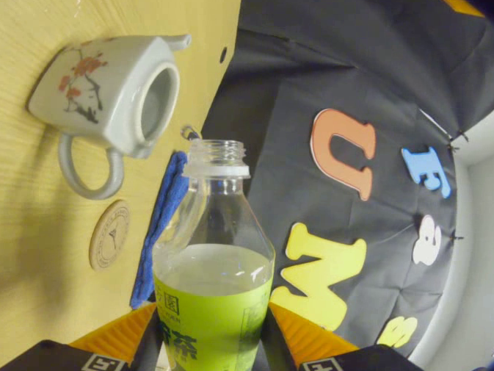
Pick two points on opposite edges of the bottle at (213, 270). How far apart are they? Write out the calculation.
Real span ≈ 5.6 cm
Endpoints: (153, 267), (273, 273)
Span in the image = √((273 − 153)² + (273 − 267)²) = 120 px
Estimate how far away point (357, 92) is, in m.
0.79
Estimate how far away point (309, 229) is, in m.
0.68
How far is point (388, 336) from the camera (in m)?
0.65
